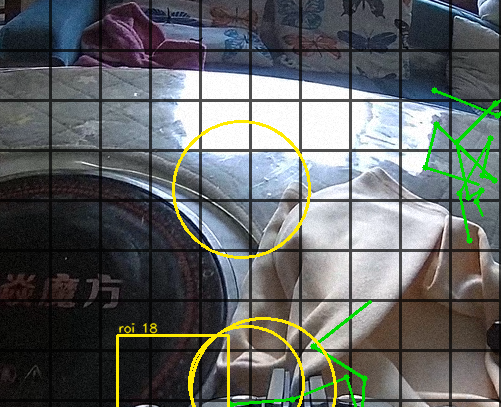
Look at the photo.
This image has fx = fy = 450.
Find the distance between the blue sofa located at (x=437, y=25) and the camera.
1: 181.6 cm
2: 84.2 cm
1
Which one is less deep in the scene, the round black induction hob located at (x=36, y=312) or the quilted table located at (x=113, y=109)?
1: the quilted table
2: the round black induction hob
2
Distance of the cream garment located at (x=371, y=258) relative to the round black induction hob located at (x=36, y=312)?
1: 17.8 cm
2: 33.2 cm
1
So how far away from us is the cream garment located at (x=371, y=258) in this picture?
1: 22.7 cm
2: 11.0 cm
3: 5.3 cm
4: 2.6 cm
1
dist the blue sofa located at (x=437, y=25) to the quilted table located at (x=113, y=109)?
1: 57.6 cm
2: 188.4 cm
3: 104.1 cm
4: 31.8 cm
2
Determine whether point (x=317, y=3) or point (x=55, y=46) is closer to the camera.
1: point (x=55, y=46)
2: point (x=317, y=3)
1
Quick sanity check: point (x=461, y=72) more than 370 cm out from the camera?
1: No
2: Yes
1
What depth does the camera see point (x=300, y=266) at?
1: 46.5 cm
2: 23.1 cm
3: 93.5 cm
2
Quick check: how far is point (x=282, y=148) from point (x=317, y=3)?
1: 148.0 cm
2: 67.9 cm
1
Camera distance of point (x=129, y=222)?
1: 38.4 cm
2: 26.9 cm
2
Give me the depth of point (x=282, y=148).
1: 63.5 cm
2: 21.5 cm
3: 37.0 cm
3
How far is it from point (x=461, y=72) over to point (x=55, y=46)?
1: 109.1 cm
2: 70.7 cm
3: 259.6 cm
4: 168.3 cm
4
